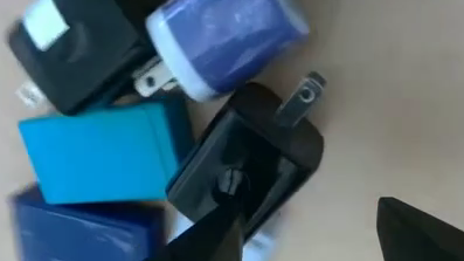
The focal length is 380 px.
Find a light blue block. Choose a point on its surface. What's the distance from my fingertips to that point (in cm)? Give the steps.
Where the fingertips would meet: pixel (309, 210), depth ~ 11.0 cm
Light blue block: pixel (101, 158), depth ~ 14.1 cm
Forward = object depth - fingertip depth = 14.1 - 11.0 = 3.1 cm
Right of the fingertips ~ -7.5 cm
Down from the fingertips ~ -1.4 cm
Total distance = sqrt(forward**2 + right**2 + down**2) = sqrt(3.1**2 + (-7.5)**2 + (-1.4)**2) = 8.2 cm
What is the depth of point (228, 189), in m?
0.125
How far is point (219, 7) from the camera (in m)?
0.104
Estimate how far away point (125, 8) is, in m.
0.112
